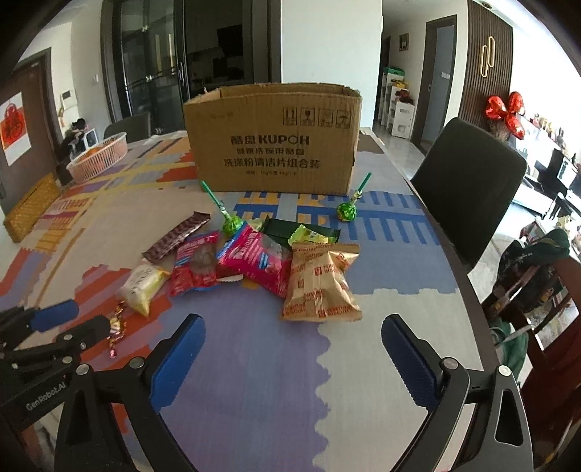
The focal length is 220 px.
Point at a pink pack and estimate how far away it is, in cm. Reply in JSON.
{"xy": [251, 253], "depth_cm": 19.8}
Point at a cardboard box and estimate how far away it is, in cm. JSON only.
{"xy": [259, 136], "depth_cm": 26.0}
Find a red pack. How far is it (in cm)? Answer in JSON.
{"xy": [194, 268], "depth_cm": 20.7}
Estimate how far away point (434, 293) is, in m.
0.203
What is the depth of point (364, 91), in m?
1.100
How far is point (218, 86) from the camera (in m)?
2.665
